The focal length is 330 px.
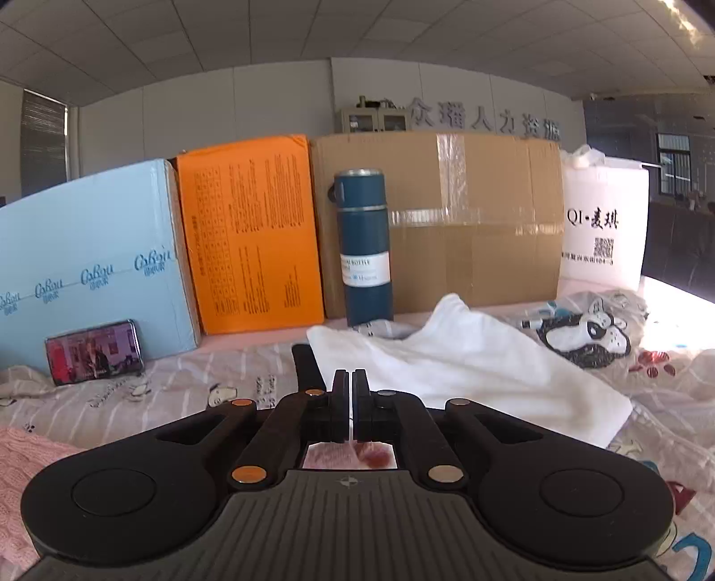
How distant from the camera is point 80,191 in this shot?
0.32 m

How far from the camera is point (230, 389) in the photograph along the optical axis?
0.31 m

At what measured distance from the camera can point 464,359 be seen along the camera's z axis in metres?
0.31

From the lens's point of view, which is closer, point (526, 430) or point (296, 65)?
point (526, 430)

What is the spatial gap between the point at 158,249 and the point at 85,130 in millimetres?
4467

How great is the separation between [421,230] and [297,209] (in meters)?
0.18

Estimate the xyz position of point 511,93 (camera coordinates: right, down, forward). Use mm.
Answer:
(2490, -3058, 3860)

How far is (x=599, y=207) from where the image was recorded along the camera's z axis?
0.48 m

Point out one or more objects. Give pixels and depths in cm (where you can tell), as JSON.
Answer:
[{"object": "orange box", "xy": [250, 237], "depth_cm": 46.3}, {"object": "dark blue flask", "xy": [364, 246], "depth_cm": 40.8}, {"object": "cardboard box", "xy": [469, 224], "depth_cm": 47.4}, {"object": "sweater", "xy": [27, 469]}, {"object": "white bag", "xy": [603, 224], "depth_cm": 49.4}, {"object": "crumpled white garment", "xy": [469, 371], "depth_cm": 28.8}]

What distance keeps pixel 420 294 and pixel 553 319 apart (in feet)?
0.68

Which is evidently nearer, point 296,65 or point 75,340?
point 75,340

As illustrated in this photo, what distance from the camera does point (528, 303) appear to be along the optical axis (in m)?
0.51

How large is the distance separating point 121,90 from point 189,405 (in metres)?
4.49

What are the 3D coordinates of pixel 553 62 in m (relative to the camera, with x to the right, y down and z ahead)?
(2.670, -3.026, 2.859)

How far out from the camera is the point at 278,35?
2.55 meters

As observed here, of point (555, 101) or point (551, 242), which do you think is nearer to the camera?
point (551, 242)

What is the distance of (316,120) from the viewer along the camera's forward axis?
359.2 centimetres

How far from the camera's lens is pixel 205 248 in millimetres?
461
